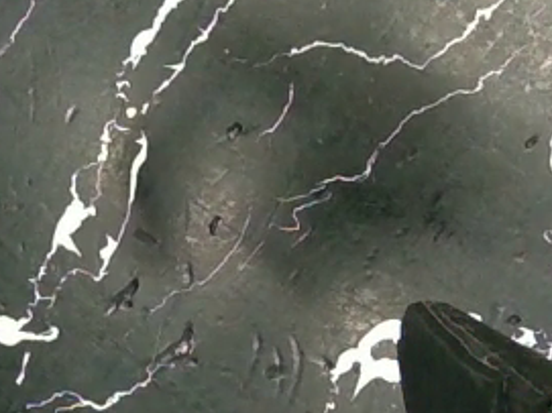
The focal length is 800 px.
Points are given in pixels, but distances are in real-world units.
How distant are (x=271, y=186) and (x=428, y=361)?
86 mm

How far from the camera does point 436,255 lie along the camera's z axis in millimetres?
210

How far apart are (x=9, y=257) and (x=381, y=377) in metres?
0.11

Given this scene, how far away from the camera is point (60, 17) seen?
20.4cm

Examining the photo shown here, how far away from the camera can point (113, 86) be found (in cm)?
20.7

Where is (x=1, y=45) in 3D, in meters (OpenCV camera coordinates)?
(-0.073, -0.043, 0.207)

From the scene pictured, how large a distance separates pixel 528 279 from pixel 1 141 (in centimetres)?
14.4

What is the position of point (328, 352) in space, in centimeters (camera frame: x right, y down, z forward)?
(1.4, 4.0, 22.0)

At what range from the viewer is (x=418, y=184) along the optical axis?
8.11 inches

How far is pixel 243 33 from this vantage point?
0.659 ft

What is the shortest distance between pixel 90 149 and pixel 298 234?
6.0 centimetres

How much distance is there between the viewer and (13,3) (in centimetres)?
20.4

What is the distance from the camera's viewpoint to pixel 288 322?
0.22 m

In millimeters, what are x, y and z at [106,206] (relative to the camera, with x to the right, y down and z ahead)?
(-46, 0, 216)

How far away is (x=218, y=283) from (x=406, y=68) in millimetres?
75

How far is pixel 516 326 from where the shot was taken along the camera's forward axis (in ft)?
0.70

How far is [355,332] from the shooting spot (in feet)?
0.71

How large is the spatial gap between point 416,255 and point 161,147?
7.2 centimetres
